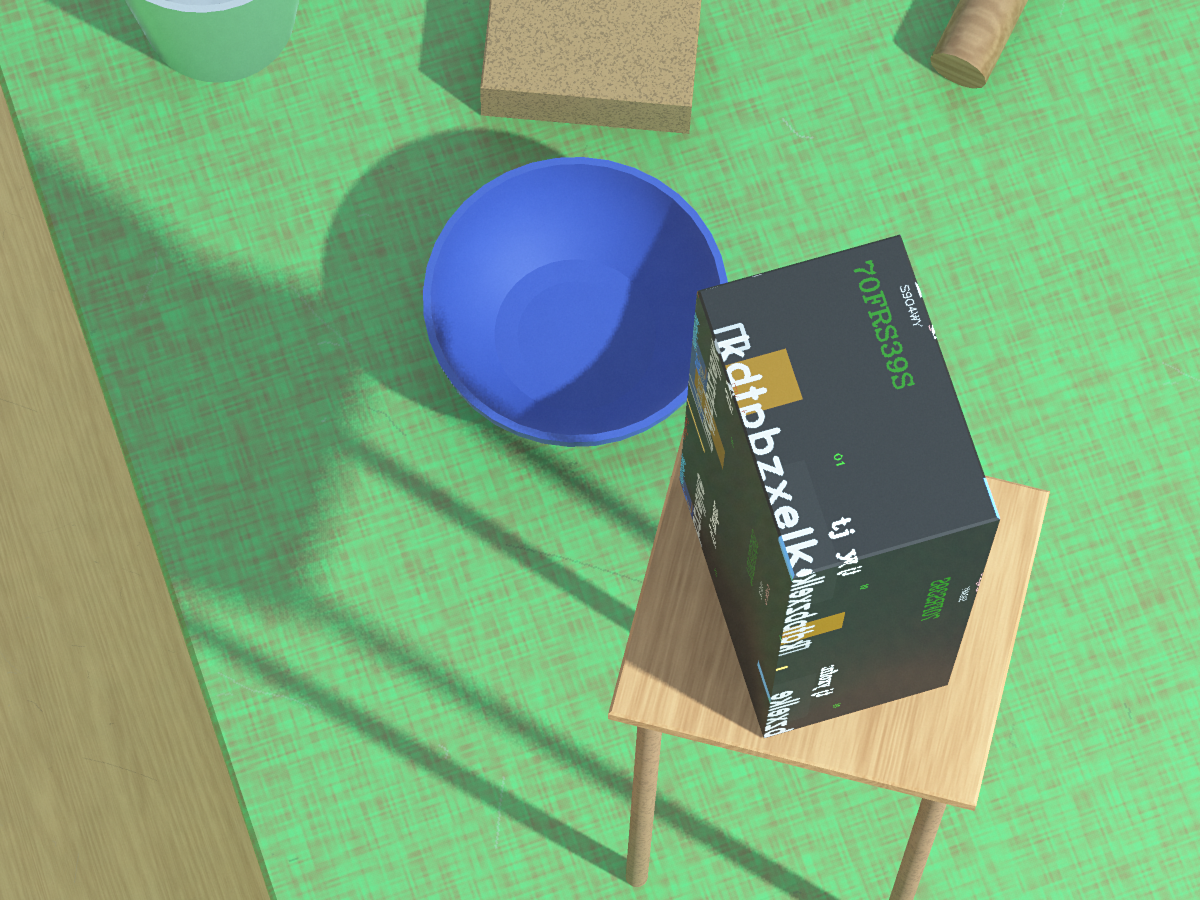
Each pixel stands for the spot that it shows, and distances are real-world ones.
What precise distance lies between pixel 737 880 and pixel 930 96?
1.111ft

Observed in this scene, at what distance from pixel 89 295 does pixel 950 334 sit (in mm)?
346

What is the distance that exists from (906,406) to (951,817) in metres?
0.434

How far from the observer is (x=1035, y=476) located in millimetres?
1720

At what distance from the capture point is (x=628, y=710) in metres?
1.419

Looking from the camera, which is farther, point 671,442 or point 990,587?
point 671,442

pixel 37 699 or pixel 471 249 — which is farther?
pixel 37 699

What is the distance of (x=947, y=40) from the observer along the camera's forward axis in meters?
1.757

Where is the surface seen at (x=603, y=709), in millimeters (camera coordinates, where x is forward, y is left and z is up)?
(1686, -1, -101)

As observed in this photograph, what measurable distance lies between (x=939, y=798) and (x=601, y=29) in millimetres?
453

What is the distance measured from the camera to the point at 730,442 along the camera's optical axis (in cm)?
130.1

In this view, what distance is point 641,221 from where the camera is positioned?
173.0 cm

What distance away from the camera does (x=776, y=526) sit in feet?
4.126

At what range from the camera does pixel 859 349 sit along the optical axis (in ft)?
4.185

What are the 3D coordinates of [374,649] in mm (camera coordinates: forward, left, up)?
(1693, 88, -78)

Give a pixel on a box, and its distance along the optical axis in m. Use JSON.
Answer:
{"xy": [833, 484], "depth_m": 1.262}

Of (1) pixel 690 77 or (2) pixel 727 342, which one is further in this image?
(1) pixel 690 77

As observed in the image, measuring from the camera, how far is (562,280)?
1740 mm
